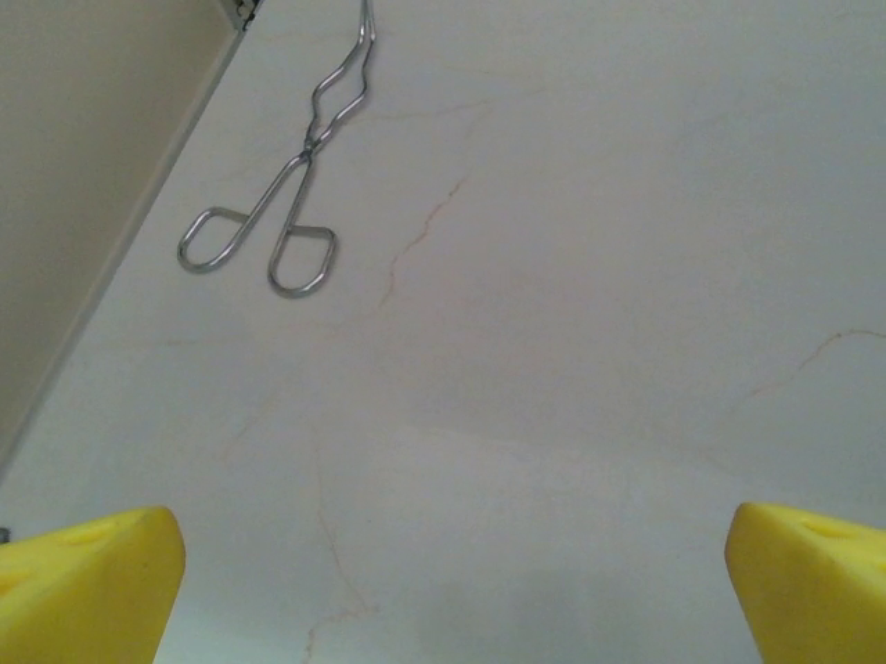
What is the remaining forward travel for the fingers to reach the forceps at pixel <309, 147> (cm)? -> Approximately 30.2 cm.
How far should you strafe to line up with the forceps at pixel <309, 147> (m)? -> 0.092 m left or so.
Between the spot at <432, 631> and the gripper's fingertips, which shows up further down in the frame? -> In the frame, the spot at <432, 631> appears further down.
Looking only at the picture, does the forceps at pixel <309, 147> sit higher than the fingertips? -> Yes.
